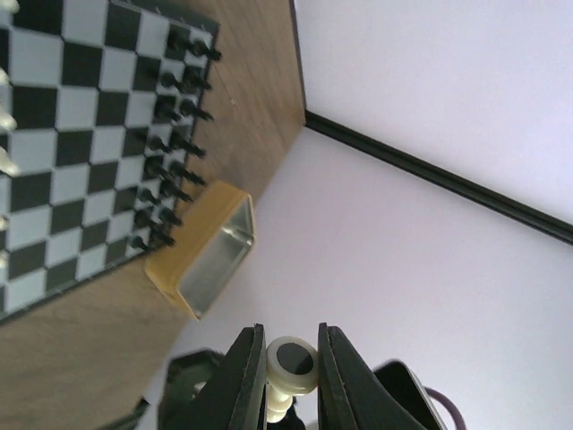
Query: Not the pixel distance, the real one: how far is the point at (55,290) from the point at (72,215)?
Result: 81 mm.
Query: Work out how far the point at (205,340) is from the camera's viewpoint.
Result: 757 mm.
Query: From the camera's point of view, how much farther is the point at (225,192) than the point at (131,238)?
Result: 133 mm.
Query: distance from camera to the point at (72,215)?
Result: 305 mm.
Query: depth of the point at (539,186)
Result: 662 mm.
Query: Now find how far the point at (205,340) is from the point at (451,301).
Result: 528 mm.
